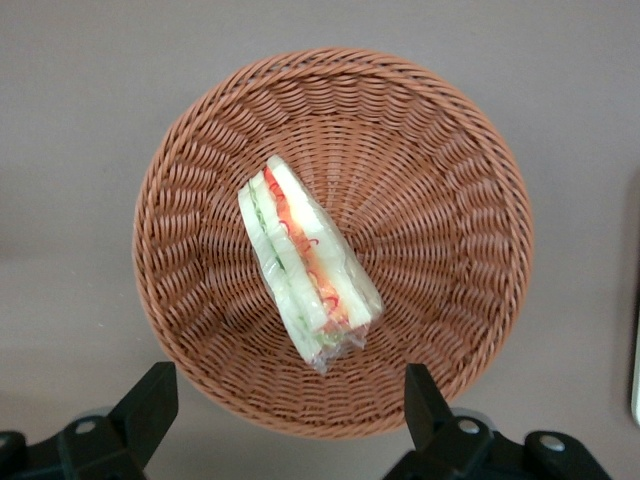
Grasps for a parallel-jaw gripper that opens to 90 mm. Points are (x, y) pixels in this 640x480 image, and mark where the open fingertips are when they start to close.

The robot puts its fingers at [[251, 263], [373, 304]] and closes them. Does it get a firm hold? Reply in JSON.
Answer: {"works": false, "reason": "slips"}

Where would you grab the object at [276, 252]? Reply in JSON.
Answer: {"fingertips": [[263, 321], [364, 244]]}

